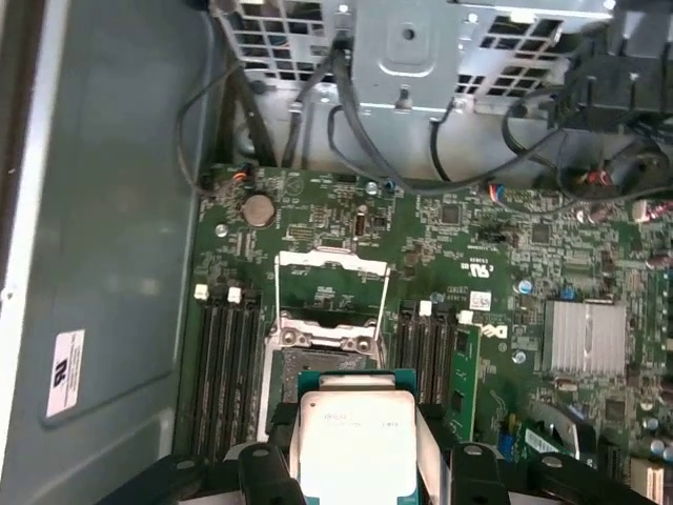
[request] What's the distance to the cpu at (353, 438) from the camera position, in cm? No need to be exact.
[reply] 15 cm
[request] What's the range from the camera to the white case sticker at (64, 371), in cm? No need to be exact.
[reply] 16 cm
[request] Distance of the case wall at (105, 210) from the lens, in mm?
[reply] 174 mm
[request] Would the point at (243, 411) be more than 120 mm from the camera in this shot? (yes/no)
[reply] yes
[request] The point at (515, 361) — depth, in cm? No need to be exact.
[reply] 26 cm
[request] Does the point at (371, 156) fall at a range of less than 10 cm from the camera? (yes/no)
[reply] no
